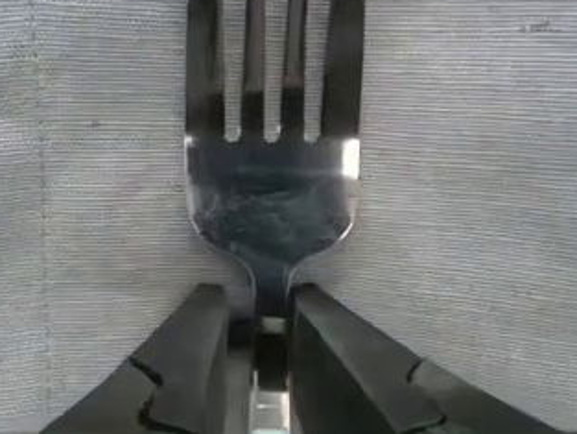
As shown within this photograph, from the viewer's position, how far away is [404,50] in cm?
10.3

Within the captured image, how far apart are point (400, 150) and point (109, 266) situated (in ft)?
0.185

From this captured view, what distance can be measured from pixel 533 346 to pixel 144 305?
7.3cm

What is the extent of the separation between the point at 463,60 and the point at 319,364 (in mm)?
56

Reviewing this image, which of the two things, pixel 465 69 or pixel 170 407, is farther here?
pixel 465 69

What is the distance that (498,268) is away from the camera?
0.113 meters

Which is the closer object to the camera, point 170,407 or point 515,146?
point 170,407

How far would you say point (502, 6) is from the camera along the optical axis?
102 mm

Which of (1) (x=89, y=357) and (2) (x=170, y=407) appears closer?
(2) (x=170, y=407)

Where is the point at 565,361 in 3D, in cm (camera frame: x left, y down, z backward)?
(-5.1, 2.7, -11.8)

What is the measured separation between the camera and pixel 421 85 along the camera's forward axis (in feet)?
0.343

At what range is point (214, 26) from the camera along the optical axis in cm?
9.6

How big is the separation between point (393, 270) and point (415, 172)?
1.8 cm

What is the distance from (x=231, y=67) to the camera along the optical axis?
0.099m

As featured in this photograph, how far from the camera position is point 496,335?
0.117 metres

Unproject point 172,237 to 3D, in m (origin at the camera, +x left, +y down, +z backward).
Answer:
(0.021, 0.004, -0.107)

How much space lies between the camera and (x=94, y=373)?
11.0cm

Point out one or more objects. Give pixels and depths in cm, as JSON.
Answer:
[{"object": "fork", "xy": [270, 189], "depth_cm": 10.0}, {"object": "cloth", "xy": [511, 161], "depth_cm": 10.9}]
